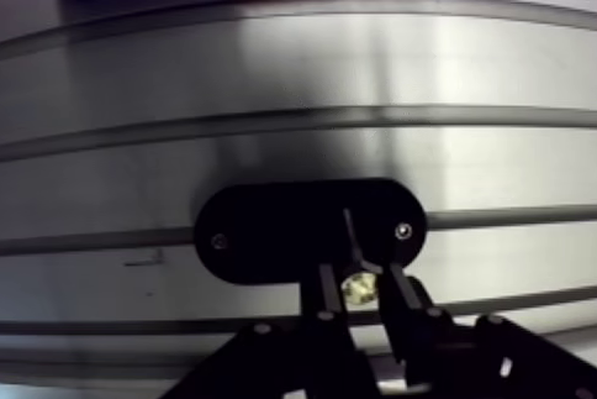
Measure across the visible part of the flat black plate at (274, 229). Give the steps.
Real span ≈ 10.5 cm
Edge pixels: (192, 238), (426, 225)
Apparent span = sqrt((426 - 192)^2 + (238 - 225)^2) = 234 px
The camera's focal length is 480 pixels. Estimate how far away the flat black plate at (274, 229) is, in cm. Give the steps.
Depth = focal length * real span / apparent span = 480 * 10.5 / 234 = 21.5 cm
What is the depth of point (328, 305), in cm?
14.6
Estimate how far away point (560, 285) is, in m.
0.227
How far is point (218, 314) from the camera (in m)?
0.233
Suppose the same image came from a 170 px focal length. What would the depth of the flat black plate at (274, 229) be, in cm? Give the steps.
Depth = focal length * real span / apparent span = 170 * 10.5 / 234 = 7.6 cm
